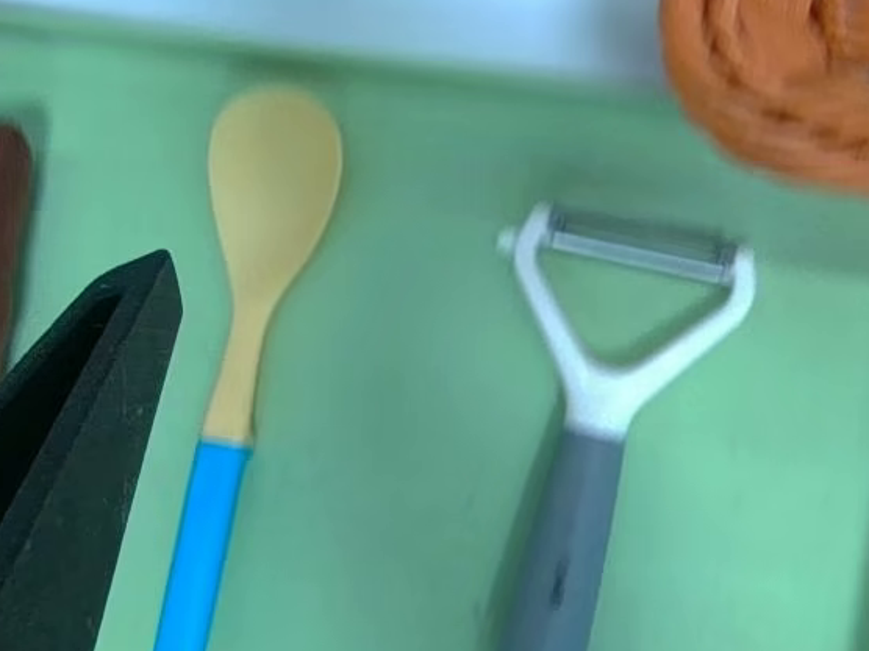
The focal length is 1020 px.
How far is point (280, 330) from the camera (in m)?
0.306
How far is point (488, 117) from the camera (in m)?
0.300
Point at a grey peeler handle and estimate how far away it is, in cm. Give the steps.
Location: (547, 633)
Edges: (518, 576), (596, 595)
Span in the image = sqrt((596 - 518)^2 + (595 - 576)^2) = 80 px
True span ≈ 2.1 cm
Depth = focal length * true span / span in the image = 1020 * 2.1 / 80 = 26.8 cm
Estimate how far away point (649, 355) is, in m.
0.288
